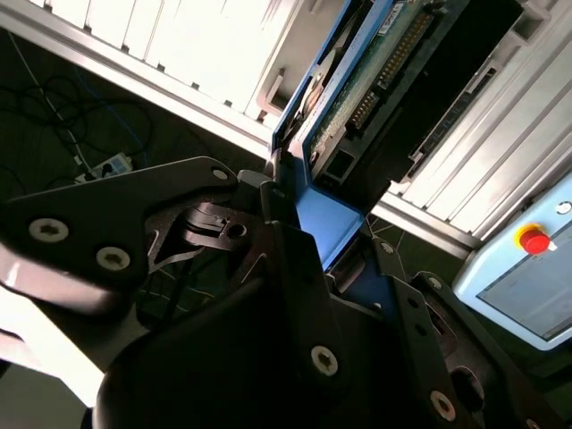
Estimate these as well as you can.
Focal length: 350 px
Q: Which would the camera see as farther away: the point at (110, 34) or the point at (399, 315)?
A: the point at (399, 315)
B: the point at (110, 34)
A: B
Q: More than 180 cm between the camera and the point at (25, 164)?
A: Yes
B: No
A: B
Q: Which is at less depth: the point at (551, 42) or the point at (140, 400)?
A: the point at (140, 400)
B: the point at (551, 42)
A: A
Q: Depth to the point at (460, 363), please.
A: 10.0 cm
B: 16.3 cm
A: A
